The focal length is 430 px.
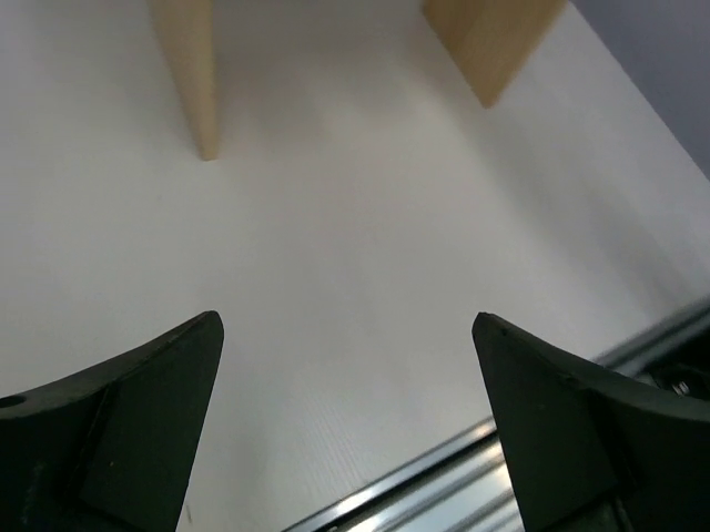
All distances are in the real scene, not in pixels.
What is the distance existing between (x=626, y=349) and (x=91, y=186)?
59.7cm

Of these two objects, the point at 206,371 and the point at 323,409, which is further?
the point at 323,409

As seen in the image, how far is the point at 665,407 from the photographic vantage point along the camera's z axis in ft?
0.230

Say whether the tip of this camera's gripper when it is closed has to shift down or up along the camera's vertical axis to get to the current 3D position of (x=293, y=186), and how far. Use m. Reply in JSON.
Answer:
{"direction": "up", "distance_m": 0.109}

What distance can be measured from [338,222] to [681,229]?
0.498 metres

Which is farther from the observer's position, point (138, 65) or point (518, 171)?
point (518, 171)

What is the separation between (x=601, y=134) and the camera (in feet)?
2.114

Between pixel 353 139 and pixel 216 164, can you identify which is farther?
pixel 353 139

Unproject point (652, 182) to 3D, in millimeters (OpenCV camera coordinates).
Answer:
(436, -129, 630)

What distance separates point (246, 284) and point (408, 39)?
1.444 feet

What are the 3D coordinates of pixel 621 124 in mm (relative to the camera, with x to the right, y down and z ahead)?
(414, -227, 668)

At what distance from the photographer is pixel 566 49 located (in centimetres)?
71.2

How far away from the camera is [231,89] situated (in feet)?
1.641

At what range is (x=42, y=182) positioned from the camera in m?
0.400

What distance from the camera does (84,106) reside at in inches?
17.42

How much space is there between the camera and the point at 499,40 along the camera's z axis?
54.2 cm

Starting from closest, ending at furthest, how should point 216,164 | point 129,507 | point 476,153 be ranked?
point 129,507, point 216,164, point 476,153

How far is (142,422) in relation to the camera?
0.094m

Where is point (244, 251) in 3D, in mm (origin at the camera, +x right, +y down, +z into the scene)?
(-110, -19, 424)

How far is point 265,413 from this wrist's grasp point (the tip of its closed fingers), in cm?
25.5

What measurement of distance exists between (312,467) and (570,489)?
1.021 ft

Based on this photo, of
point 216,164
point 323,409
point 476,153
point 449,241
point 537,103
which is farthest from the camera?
point 537,103

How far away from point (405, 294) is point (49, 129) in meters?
0.392

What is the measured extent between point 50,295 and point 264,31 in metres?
0.404

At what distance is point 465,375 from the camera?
431 millimetres

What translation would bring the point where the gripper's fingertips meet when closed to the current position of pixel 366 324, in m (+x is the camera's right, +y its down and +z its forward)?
(0.012, 0.034, 0.277)

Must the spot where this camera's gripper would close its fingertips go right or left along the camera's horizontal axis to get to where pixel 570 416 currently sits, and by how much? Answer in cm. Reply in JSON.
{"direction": "right", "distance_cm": 4.5}
